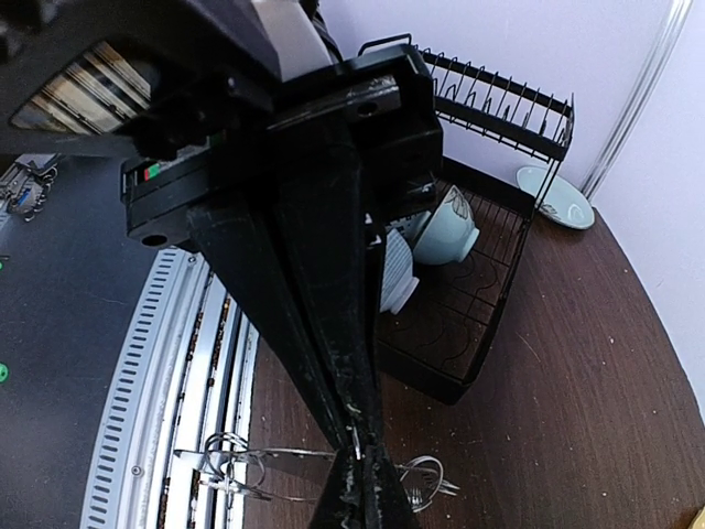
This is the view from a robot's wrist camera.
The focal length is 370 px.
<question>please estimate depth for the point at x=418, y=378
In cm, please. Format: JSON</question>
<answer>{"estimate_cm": 37.7}</answer>
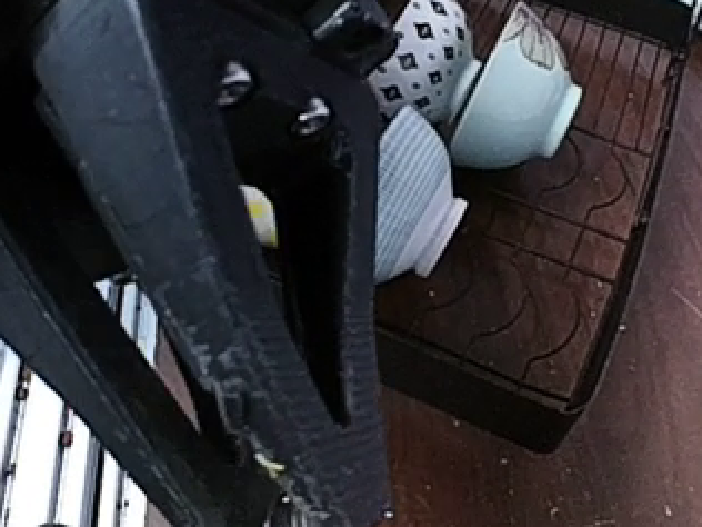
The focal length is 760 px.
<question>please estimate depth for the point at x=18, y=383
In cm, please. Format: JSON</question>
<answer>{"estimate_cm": 39.7}</answer>
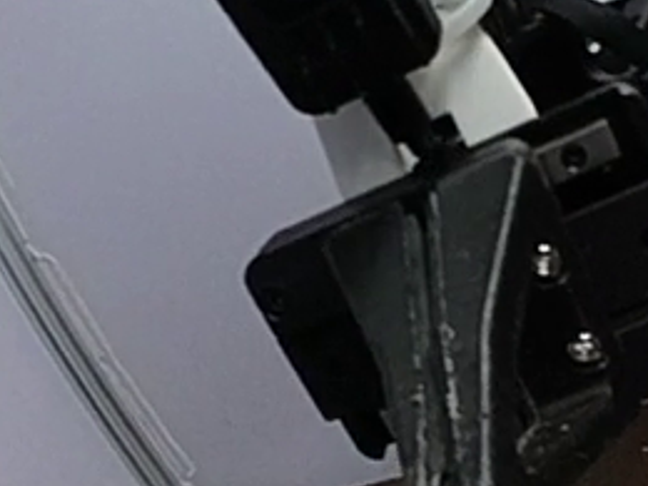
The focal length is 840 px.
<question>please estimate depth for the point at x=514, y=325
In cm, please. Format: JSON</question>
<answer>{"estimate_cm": 14.0}</answer>
